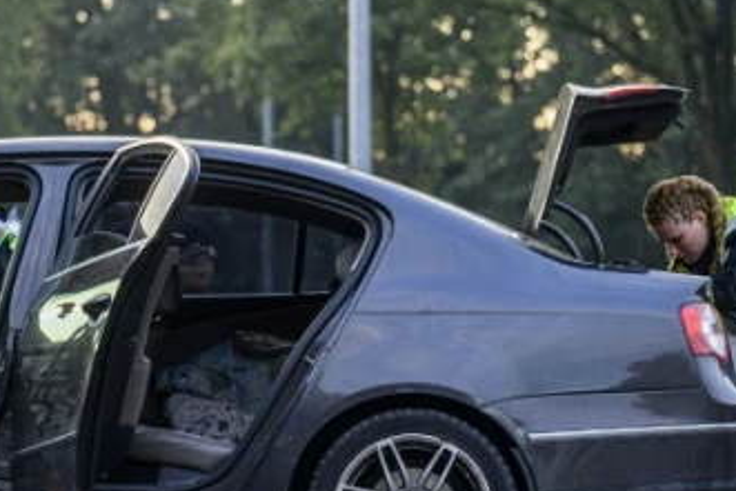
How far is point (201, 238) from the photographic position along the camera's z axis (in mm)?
10774

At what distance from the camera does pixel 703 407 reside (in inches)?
392

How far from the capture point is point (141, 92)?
70191 mm

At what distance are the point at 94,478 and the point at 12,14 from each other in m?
42.0

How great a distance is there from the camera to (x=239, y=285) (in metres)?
10.9

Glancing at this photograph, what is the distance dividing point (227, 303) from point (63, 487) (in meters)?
1.44

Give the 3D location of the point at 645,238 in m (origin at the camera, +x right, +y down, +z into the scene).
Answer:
(4.98, -0.12, 59.17)

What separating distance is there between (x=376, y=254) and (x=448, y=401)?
499 millimetres

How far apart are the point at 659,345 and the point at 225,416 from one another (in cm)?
148

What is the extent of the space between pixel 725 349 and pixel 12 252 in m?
2.40

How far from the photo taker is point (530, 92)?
6019 cm

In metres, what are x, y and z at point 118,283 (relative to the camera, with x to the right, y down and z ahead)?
(-0.71, 0.11, 9.41)

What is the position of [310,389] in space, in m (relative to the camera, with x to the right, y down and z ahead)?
(-0.17, 0.43, 9.79)

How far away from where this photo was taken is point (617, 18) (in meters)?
44.8

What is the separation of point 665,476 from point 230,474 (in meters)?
1.30

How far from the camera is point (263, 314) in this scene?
10894mm

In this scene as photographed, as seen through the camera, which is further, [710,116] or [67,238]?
[710,116]

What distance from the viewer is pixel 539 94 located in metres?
59.3

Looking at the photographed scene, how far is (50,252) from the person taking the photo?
9.94 meters

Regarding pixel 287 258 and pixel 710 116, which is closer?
pixel 287 258

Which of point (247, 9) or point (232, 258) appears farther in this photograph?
point (247, 9)
